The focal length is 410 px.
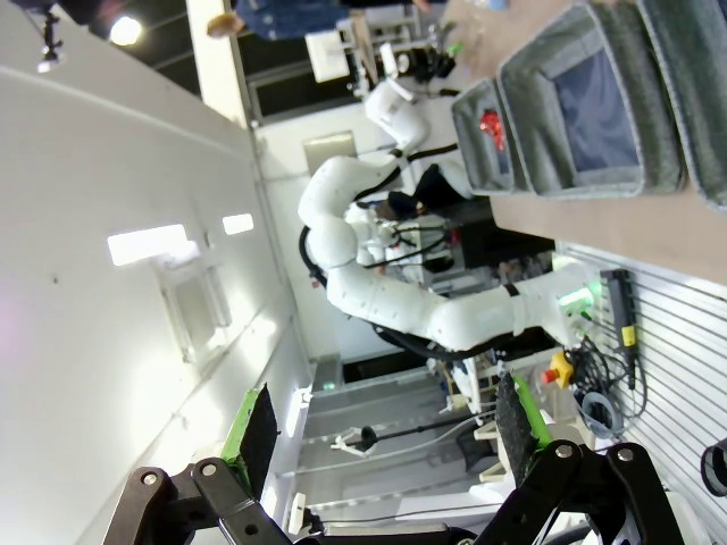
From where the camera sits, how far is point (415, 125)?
1.081 metres

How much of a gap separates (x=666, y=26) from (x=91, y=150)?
2.749m

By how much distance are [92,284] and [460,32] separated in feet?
6.928

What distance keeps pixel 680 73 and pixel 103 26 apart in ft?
20.178

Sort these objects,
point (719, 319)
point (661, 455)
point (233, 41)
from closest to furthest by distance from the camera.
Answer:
1. point (719, 319)
2. point (661, 455)
3. point (233, 41)

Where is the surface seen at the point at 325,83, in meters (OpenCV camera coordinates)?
(-0.602, -3.293, 6.349)

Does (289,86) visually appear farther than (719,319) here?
Yes

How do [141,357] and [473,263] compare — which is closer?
[473,263]

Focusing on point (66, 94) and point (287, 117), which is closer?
point (66, 94)

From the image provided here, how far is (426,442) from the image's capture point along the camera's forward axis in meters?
4.116

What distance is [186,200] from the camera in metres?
3.502

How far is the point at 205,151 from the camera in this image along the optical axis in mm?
4197

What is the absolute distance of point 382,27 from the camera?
4798mm

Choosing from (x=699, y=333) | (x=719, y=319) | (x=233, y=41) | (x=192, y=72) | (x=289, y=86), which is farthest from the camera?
(x=289, y=86)

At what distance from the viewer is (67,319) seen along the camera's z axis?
1.678 m

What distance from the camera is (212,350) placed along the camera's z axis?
10.969ft

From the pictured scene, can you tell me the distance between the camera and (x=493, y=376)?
2.289 m

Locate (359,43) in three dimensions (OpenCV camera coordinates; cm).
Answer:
(-2.5, -254.7, 394.7)

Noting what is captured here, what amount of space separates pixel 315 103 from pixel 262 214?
6.752 feet

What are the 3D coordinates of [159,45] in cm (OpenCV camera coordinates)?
(-292.4, -342.2, 483.8)

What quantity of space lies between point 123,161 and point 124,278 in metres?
0.866

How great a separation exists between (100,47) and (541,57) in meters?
3.041

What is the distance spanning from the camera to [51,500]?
119.8 cm
